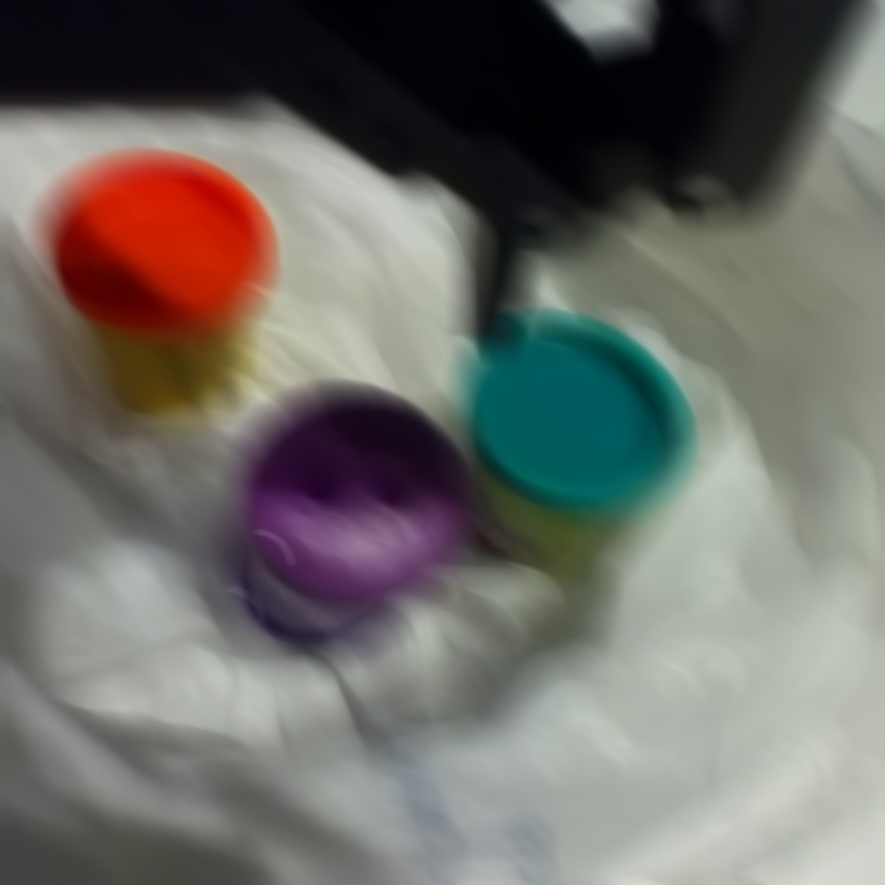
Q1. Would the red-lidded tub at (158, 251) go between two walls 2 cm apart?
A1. No.

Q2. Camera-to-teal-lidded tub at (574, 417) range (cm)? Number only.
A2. 20

